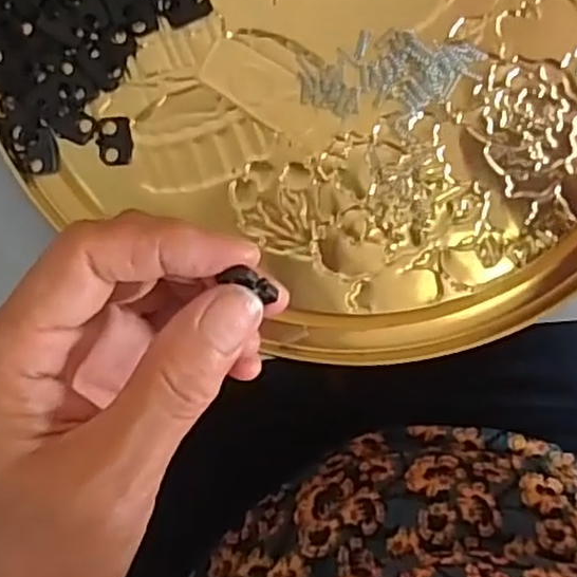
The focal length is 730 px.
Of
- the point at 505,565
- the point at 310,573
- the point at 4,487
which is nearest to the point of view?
the point at 4,487

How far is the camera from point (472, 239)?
294 mm

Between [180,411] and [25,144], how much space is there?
0.13 metres

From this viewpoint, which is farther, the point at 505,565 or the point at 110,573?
the point at 505,565

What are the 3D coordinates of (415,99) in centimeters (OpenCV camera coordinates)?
(5.1, -7.6, 28.6)

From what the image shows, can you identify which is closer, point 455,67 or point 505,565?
point 455,67

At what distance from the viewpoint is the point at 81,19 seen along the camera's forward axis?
0.884 ft

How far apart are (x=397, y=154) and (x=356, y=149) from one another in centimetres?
1.7

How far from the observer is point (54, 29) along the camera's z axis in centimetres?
26.8

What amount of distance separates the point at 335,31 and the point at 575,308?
15.9 cm

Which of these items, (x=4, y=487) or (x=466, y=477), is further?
(x=466, y=477)

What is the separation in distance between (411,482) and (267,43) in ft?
0.71

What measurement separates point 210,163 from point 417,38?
0.10 metres

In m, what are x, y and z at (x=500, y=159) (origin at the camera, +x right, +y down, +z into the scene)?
(0.087, -0.053, 0.292)

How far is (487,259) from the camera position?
11.62 inches

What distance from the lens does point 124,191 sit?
28.3cm

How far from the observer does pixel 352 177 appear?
28.8 centimetres

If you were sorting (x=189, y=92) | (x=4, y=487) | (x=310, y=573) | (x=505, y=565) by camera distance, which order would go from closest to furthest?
(x=4, y=487)
(x=189, y=92)
(x=505, y=565)
(x=310, y=573)

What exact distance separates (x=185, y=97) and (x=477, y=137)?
118 mm

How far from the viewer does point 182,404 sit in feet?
0.66

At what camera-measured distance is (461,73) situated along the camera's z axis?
11.26 inches

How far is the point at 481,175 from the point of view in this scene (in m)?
0.29

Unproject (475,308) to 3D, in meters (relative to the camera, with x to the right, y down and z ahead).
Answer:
(0.076, 0.008, 0.298)
